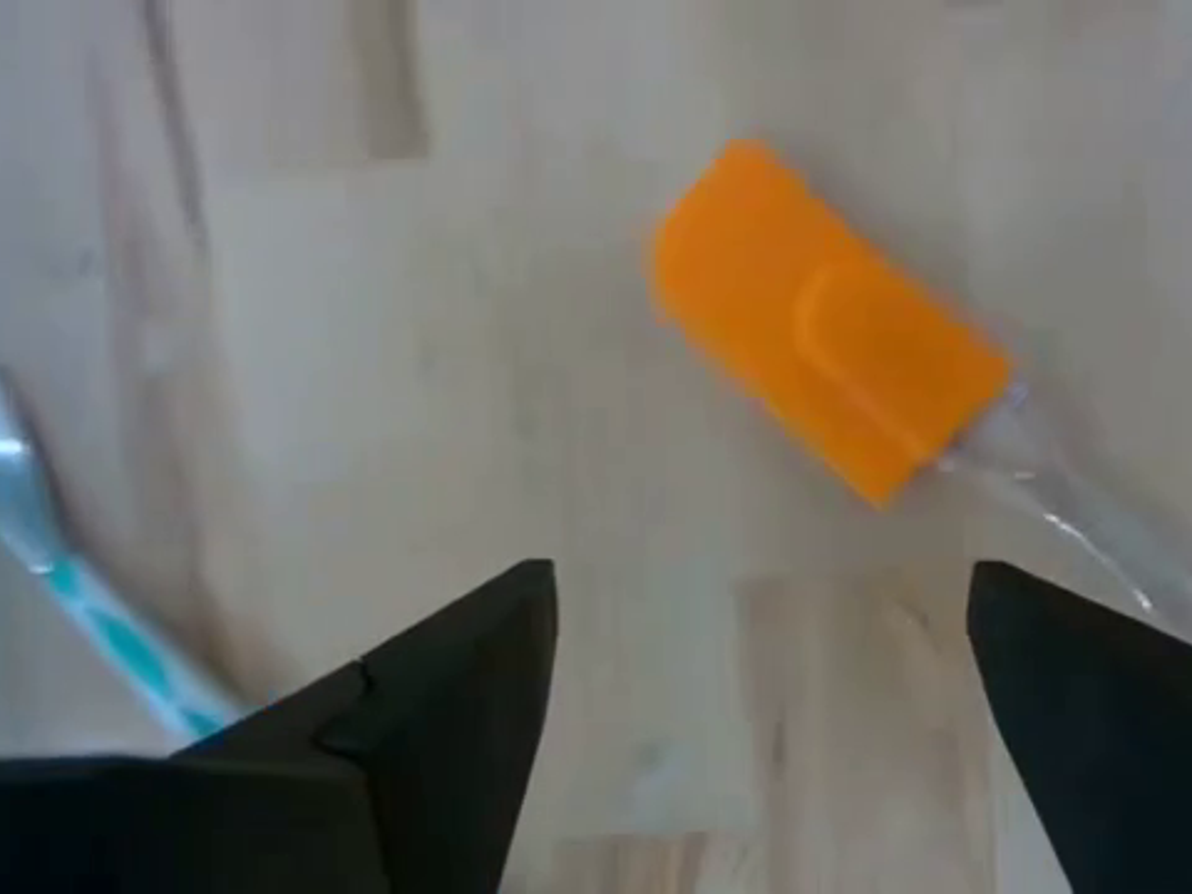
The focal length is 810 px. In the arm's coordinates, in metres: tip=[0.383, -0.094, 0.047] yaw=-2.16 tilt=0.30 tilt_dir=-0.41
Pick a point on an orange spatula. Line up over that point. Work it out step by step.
Orange spatula: at (825, 316)
Going straight down, the gripper lands at: (760, 552)
Gap right in the picture ≈ 0.010 m
Gap up in the picture ≈ 0.041 m
Picture right, in the arm's axes = (cos(yaw), sin(yaw)) = (cos(-2.16), sin(-2.16)) = (-0.556, -0.831)
Picture up, in the arm's axes = (-sin(yaw), cos(yaw)) = (0.831, -0.556)
Move = gap right · picture right + gap up · picture up = 0.010 · (-0.556, -0.831) + 0.041 · (0.831, -0.556) = (0.029, -0.031) m
New position = tip + move = (0.383, -0.094) + (0.029, -0.031) = (0.412, -0.125) m
Length of the move = √(0.029² + (-0.031)²) = 0.042 m
Lined up to begin with (within 0.02 m)? 0.042 ≥ 0.02, so no
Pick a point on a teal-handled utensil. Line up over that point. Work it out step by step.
Teal-handled utensil: at (3, 510)
Going straight down, the gripper lands at: (760, 552)
Gap right in the picture ≈ -0.143 m
Gap up in the picture ≈ 0.008 m
Picture right, in the arm's axes = (cos(yaw), sin(yaw)) = (cos(-2.16), sin(-2.16)) = (-0.556, -0.831)
Picture up, in the arm's axes = (-sin(yaw), cos(yaw)) = (0.831, -0.556)
Move = gap right · picture right + gap up · picture up = -0.143 · (-0.556, -0.831) + 0.008 · (0.831, -0.556) = (0.086, 0.114) m
New position = tip + move = (0.383, -0.094) + (0.086, 0.114) = (0.469, 0.020) m
Length of the move = √(0.086² + 0.114²) = 0.143 m
Lined up to begin with (within 0.02 m)? 0.143 ≥ 0.02, so no
